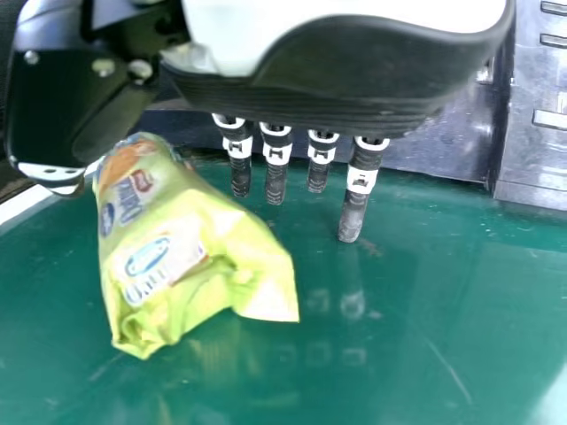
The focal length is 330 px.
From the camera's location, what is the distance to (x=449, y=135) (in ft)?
0.694

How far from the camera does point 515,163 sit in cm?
17.4

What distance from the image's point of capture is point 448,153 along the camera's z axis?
21.6cm

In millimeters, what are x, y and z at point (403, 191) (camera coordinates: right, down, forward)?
(73, 0, 212)

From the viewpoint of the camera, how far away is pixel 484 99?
7.51 inches

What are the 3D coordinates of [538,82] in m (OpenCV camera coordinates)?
(0.143, -0.065, 0.150)

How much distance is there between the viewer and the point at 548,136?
158 millimetres

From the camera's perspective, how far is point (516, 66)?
153 millimetres

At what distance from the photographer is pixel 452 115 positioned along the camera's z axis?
8.12 inches

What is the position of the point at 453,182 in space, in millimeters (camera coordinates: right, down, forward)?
(115, -7, 220)

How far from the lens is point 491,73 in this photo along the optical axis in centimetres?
18.2

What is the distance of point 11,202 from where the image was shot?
185mm
